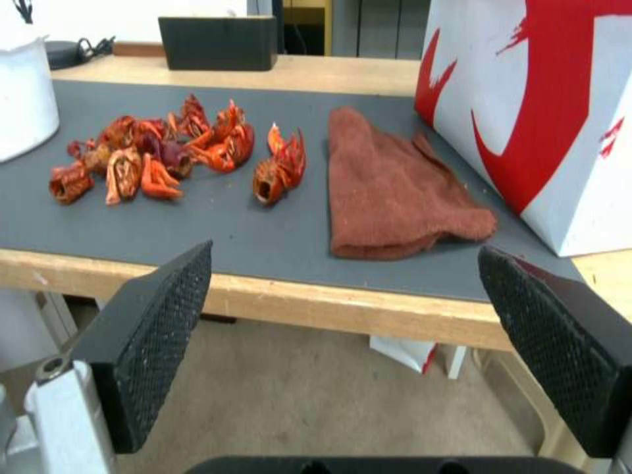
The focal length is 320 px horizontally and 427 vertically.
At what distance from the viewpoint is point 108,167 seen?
1.026ft

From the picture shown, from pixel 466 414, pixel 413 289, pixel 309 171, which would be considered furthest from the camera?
pixel 466 414

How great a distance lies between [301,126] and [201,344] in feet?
2.898

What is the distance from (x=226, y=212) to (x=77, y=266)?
12.0 centimetres

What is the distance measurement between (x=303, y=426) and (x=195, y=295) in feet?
2.966

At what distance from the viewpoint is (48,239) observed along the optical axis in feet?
0.883

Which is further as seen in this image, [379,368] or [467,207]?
[379,368]

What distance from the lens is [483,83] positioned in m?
0.318

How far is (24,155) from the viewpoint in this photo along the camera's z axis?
392mm

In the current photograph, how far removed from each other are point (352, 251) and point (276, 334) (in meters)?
0.936

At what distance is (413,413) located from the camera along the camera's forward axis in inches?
36.33

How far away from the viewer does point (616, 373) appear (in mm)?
68

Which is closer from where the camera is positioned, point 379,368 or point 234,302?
point 234,302

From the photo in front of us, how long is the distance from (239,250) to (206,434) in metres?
0.834

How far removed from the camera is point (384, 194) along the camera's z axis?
270 mm

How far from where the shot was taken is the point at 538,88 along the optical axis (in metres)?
0.261

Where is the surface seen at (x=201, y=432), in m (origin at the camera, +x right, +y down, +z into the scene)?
(-0.336, 0.430, 0.932)

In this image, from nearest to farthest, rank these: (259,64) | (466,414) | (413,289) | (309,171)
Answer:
1. (413,289)
2. (309,171)
3. (259,64)
4. (466,414)

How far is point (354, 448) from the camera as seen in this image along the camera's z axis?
2.890 feet

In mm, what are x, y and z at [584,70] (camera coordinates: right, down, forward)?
(191, -90, 226)

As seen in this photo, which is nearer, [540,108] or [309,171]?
[540,108]

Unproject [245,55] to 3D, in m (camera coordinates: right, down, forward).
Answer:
(-0.152, -0.292, 0.681)

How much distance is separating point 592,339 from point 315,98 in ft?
1.683
